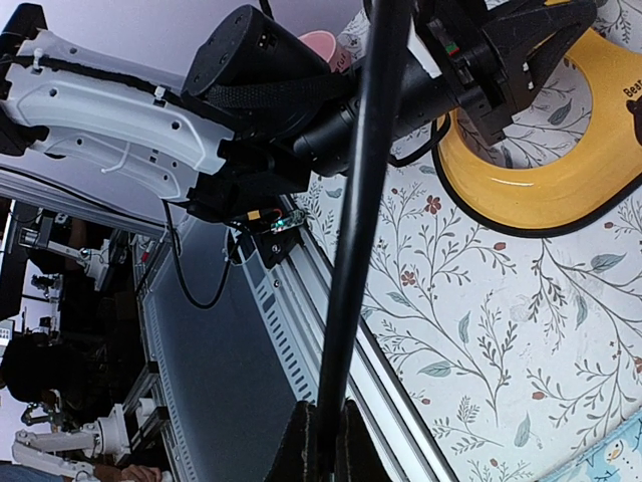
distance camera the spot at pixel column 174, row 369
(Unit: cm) It's 62.0 cm away.
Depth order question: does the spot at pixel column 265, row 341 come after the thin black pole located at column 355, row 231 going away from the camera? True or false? true
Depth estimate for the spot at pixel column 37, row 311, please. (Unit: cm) That's 273.6 cm.
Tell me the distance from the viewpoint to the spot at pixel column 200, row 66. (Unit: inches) Somewhere near 6.3 in.
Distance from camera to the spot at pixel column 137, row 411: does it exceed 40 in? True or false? false
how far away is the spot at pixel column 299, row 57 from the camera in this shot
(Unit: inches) The spot at pixel column 299, row 57 sits about 6.1 in away.
